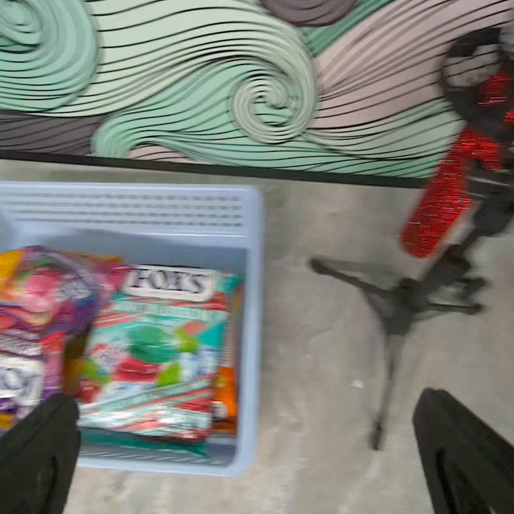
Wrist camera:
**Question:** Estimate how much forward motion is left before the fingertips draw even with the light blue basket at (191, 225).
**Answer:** approx. 342 mm

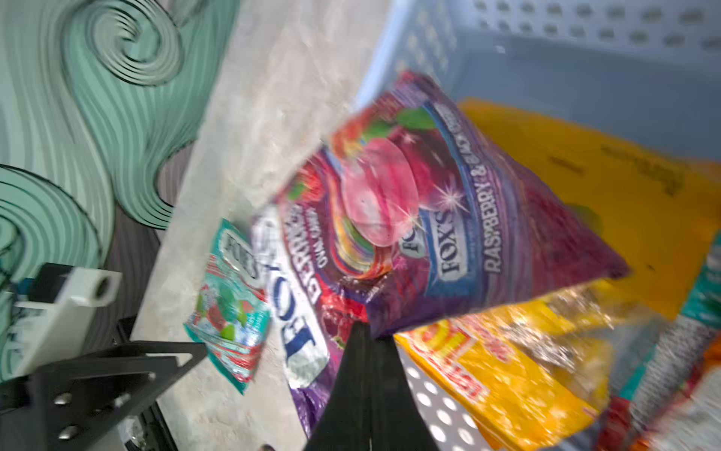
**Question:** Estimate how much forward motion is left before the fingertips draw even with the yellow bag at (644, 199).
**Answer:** approx. 61 mm

